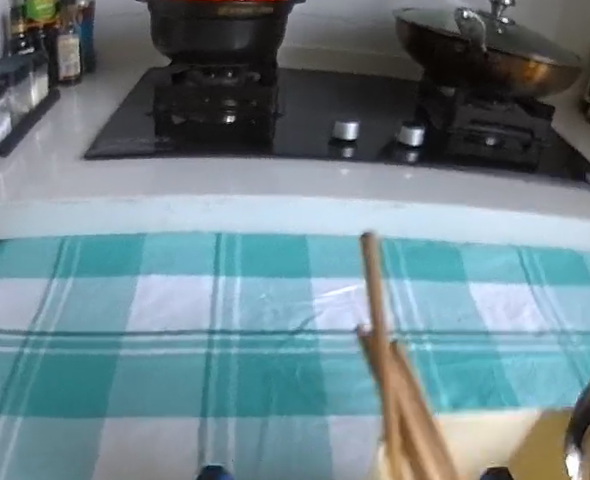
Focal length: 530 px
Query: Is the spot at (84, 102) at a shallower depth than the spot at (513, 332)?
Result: no
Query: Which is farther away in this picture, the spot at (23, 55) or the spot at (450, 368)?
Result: the spot at (23, 55)
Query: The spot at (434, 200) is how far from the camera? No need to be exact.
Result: 0.60 m
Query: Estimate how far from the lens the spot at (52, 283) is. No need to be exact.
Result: 0.51 m
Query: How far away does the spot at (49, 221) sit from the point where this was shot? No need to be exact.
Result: 0.56 m
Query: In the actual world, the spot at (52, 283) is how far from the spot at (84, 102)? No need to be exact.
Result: 0.42 m
